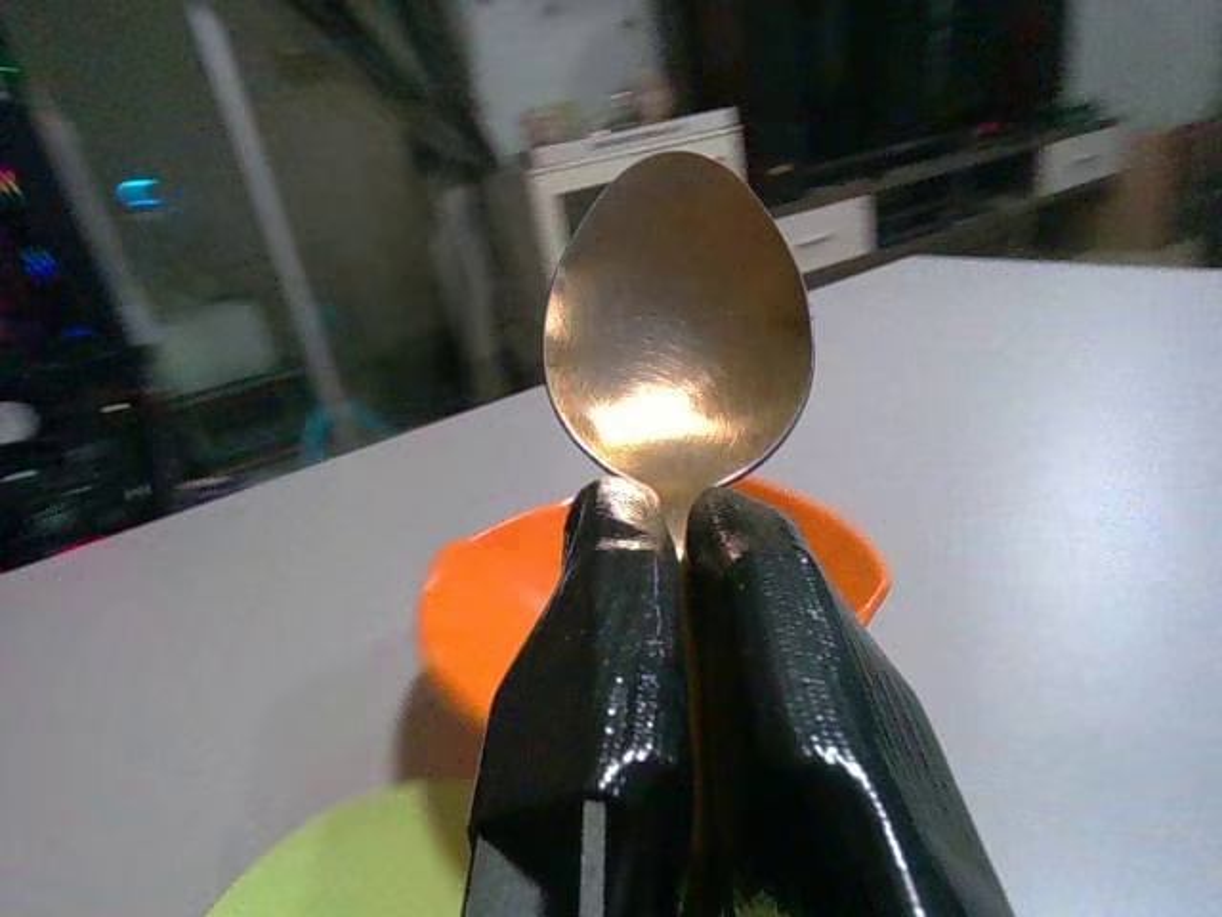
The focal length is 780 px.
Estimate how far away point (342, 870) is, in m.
0.269
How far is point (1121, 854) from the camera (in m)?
0.238
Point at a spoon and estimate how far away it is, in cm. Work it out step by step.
Pixel: (676, 325)
Edges: (581, 225), (778, 444)
Span in pixels = √((778 - 581)² + (444 - 225)²) = 295 px
Real span ≈ 4.7 cm
Distance from the camera = focal length · real span / span in pixels = 780 · 4.7 / 295 = 12.4 cm
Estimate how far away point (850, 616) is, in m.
0.071
